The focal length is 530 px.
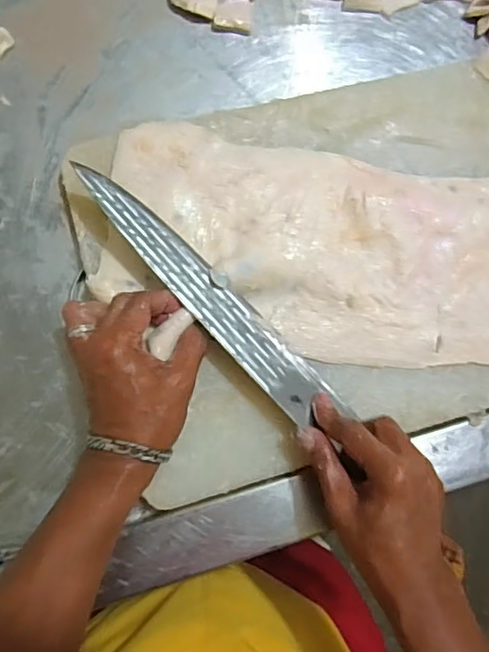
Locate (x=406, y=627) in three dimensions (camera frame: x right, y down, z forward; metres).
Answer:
(0.101, 0.187, 0.332)

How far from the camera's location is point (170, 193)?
425 millimetres

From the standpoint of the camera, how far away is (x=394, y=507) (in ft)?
1.129

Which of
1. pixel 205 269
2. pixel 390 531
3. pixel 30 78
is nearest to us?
pixel 390 531

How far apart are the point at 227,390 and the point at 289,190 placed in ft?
0.551

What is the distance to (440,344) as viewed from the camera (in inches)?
17.11

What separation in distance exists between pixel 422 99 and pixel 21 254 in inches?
14.21

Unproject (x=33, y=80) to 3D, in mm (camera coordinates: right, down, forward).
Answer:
(-175, -205, 449)

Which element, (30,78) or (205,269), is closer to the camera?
(205,269)

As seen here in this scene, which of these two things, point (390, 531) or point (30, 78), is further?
point (30, 78)

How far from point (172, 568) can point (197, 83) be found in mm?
399

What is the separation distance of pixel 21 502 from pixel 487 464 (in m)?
0.374

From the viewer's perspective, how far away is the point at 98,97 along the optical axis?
45.4cm

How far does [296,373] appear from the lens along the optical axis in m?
0.410

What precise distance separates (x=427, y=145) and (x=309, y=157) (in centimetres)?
10.7

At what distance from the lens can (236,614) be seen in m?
0.480

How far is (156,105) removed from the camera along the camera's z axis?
460mm

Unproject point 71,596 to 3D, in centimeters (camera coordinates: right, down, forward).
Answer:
(-10.3, 16.1, 32.6)

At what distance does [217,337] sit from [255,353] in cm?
3.1

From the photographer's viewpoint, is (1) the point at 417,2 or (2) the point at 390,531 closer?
(2) the point at 390,531

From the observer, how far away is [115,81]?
1.501ft

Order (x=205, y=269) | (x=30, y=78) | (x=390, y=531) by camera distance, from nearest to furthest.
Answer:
(x=390, y=531), (x=205, y=269), (x=30, y=78)

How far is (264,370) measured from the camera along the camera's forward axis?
0.402 metres
